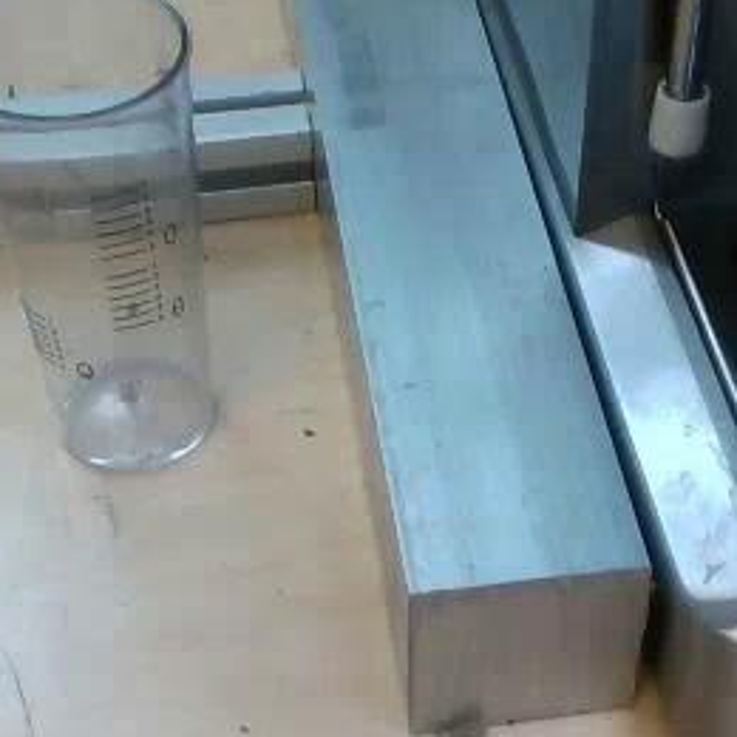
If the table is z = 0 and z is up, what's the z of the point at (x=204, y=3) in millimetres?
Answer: 0 millimetres
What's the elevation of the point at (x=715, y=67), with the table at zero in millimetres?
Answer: 95 millimetres
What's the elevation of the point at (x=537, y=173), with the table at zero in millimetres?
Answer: 47 millimetres
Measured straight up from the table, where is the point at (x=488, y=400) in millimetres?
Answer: 50 millimetres
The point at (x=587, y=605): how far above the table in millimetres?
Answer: 40 millimetres
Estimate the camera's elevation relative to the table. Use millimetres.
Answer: 320 millimetres
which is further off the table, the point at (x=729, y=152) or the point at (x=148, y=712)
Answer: The point at (x=729, y=152)
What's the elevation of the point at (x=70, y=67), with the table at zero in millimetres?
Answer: 91 millimetres
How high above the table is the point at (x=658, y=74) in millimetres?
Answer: 94 millimetres
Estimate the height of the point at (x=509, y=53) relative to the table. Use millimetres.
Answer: 48 millimetres
